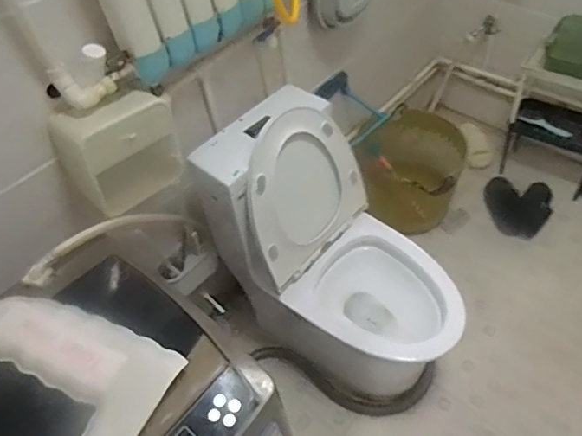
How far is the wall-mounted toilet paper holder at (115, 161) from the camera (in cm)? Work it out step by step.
Opposite edges: (58, 159), (174, 127)
Physical size ≈ 24.3 cm
Size in pixels = √((174 − 58)² + (159 − 127)²) = 120 px
Focal length ≈ 500 px
Distance from the camera = focal length × physical size / size in pixels = 500 × 24.3 / 120 = 101.2 cm
